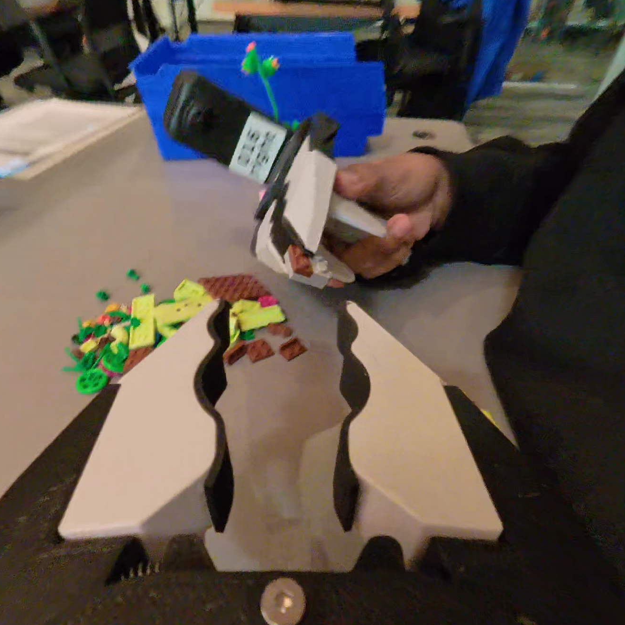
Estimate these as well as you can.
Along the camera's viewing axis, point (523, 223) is 12.8 inches out.
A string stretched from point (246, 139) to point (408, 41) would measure 87.4 inches.
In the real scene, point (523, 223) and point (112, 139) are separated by 21.3 inches, point to point.
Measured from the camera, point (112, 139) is 21.9 inches away.
